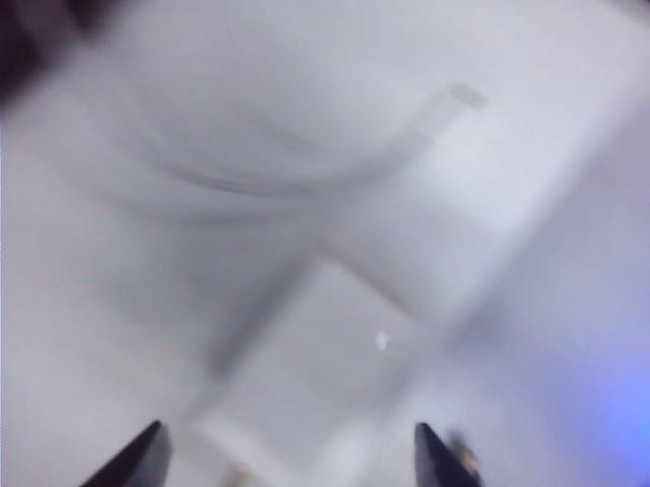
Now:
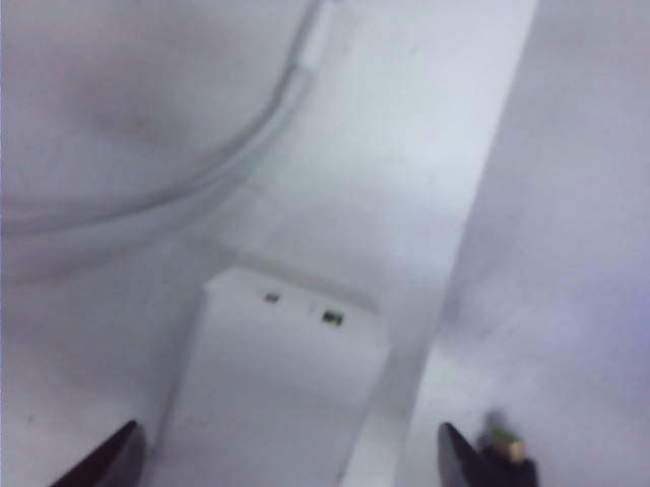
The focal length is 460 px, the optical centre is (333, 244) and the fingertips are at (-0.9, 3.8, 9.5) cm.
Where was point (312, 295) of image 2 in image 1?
[372, 286]
